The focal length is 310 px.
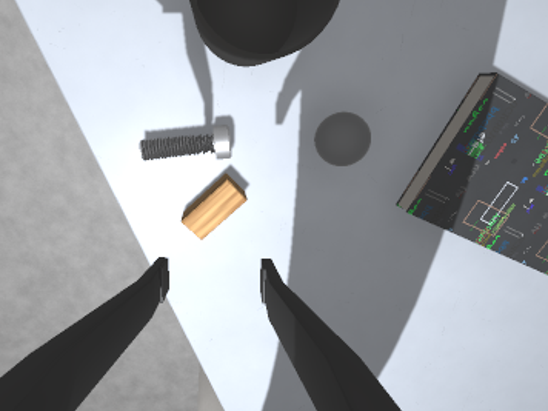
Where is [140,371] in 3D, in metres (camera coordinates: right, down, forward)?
(-0.538, 0.661, 1.239)

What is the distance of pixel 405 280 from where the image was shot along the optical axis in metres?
0.404

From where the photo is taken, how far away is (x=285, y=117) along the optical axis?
301 mm

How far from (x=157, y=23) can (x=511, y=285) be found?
50.5 centimetres

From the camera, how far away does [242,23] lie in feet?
0.847

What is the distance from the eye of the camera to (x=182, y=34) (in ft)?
0.837

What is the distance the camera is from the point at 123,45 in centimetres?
24.9

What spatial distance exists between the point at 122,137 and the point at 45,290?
1065 millimetres

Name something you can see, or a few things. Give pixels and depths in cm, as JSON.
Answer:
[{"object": "ball", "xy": [342, 139], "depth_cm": 27.0}, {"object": "book", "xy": [519, 176], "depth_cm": 35.1}, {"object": "bolt", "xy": [188, 145], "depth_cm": 27.1}, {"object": "block", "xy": [213, 207], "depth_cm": 29.3}]

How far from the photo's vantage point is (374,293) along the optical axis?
0.403 meters

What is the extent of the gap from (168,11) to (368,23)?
7.00 inches

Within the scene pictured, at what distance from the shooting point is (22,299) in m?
1.026

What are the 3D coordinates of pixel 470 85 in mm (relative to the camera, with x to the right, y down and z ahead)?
(190, -120, 325)

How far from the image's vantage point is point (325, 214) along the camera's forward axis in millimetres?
350
